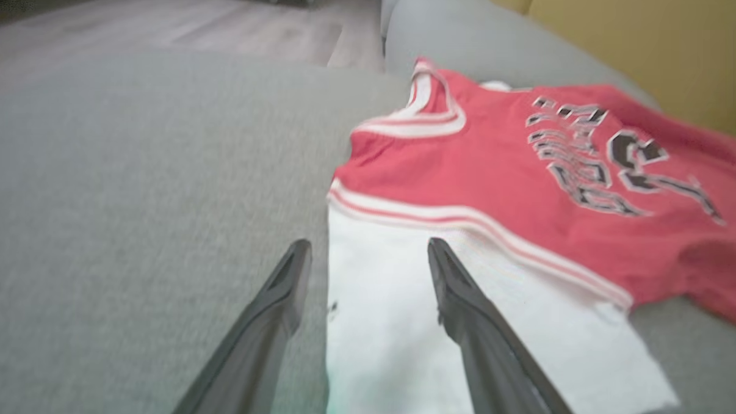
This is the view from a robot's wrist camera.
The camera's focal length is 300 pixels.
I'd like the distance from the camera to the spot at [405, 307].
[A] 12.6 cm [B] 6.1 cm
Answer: [A] 12.6 cm
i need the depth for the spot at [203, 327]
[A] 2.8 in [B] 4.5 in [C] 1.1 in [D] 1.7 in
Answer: [B] 4.5 in
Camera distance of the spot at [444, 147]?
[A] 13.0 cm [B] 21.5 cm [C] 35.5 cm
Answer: [B] 21.5 cm
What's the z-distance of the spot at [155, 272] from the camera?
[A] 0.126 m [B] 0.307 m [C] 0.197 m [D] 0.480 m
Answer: [A] 0.126 m
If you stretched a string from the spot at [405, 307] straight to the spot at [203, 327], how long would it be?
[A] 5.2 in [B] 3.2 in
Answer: [B] 3.2 in
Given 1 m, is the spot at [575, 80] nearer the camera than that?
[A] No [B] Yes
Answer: [B] Yes
